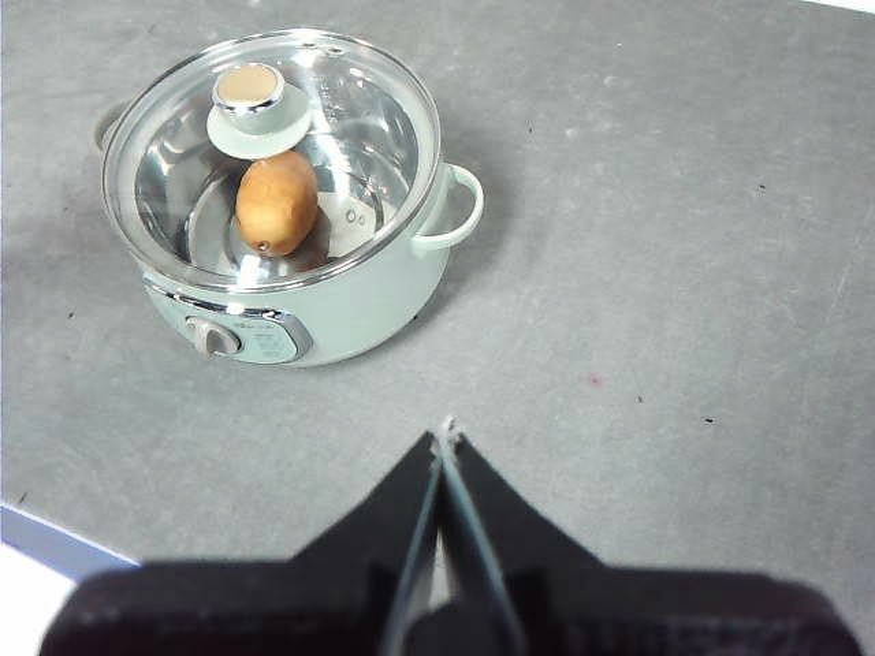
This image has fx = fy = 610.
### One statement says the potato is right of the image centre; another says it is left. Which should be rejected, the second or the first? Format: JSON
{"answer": "the first"}

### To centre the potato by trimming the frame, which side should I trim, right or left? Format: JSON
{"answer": "right"}

